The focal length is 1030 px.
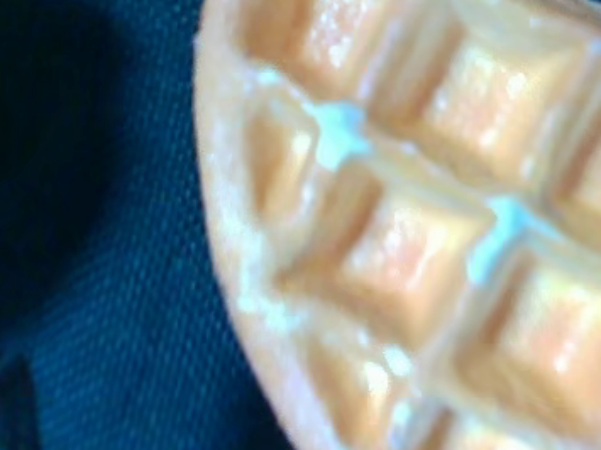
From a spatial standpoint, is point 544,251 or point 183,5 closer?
point 544,251

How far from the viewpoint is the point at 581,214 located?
0.128 meters

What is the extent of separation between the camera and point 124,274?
165 mm

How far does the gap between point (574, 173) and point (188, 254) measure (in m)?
0.064

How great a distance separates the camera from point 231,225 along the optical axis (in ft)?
0.440

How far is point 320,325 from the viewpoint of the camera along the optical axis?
0.431 feet

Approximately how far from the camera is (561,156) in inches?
5.00

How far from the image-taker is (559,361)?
0.130 meters

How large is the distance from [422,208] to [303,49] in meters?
0.026

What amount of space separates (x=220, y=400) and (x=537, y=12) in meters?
0.079

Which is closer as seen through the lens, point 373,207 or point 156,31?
point 373,207

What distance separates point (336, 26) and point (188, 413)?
0.068 metres

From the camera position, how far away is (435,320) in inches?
5.10

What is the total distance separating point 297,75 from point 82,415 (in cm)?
6.9

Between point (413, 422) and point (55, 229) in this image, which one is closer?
point (413, 422)

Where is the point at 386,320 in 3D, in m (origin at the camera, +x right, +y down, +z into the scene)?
(0.011, 0.012, 0.131)

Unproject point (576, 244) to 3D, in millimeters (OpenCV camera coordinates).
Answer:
(34, 3, 126)

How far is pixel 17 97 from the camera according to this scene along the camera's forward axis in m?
0.166

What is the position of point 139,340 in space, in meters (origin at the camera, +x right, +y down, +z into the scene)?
(-0.025, 0.018, 0.166)

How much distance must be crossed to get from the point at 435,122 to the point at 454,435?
40 millimetres

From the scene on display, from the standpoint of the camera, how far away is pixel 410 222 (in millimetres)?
132
